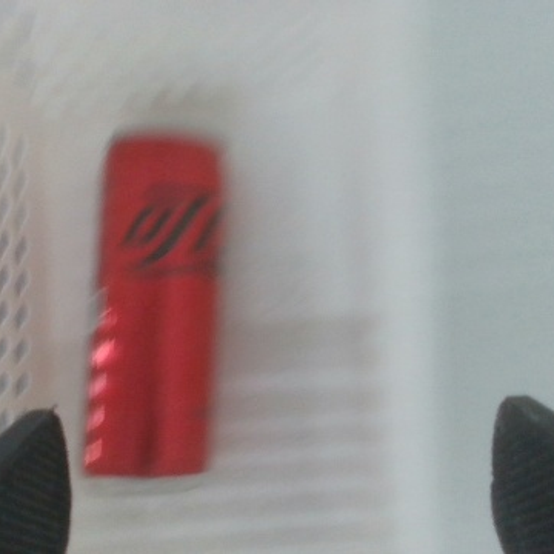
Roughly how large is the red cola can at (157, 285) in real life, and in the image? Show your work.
True size ≈ 13.7 cm
Endpoints: (144, 476), (168, 134)
Size in pixels = √((168 - 144)² + (476 - 134)²) = 343 px
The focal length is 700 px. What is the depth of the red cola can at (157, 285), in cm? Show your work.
Depth = focal length × true size / size in pixels = 700 × 13.7 / 343 = 28.0 cm
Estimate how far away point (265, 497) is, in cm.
30.5
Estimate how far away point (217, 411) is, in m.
0.310
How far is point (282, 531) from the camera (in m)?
0.302
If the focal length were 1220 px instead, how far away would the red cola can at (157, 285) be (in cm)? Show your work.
Depth = focal length × true size / size in pixels = 1220 × 13.7 / 343 = 48.7 cm
